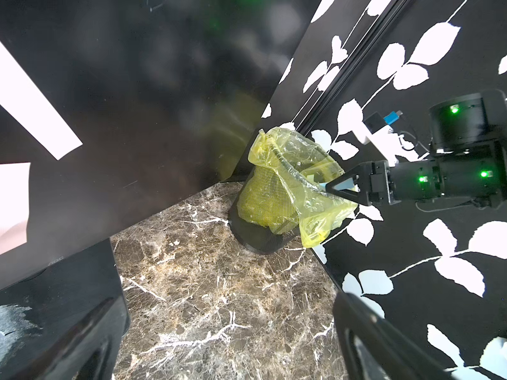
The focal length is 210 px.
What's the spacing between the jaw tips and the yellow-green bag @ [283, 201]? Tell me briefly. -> The gap is 0.407 meters.
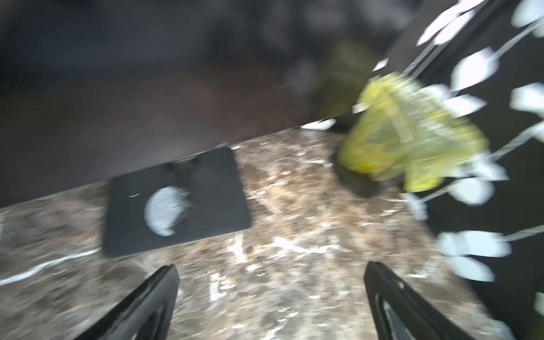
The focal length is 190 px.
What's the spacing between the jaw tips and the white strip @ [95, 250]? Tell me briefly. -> The gap is 0.337 meters.
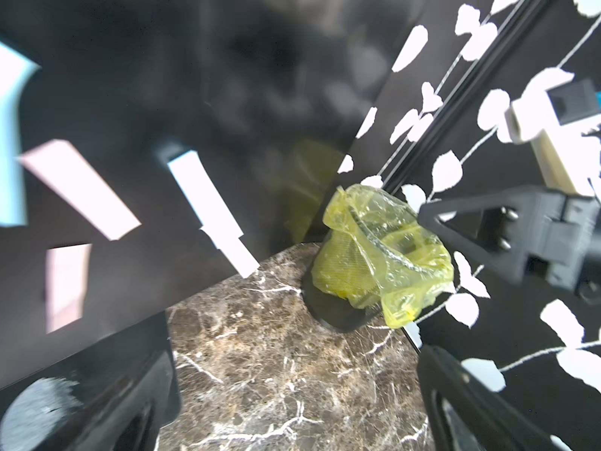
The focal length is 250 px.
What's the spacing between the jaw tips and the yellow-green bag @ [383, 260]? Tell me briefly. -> The gap is 0.388 meters.
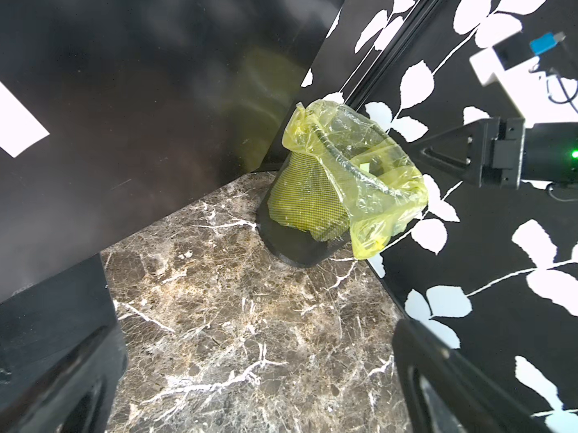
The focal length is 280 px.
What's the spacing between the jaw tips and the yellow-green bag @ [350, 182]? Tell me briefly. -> The gap is 0.365 meters.
